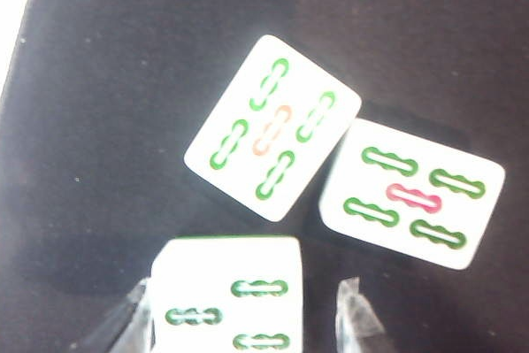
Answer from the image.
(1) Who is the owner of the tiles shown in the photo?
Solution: The owner of the tiles cannot be determined from the photo.
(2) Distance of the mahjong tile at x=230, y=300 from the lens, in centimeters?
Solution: 12.0 cm
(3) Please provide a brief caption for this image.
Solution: Mahjong tiles on a dark surface
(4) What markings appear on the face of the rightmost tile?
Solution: It bears four green bamboo-like sticks surrounding a single red one.
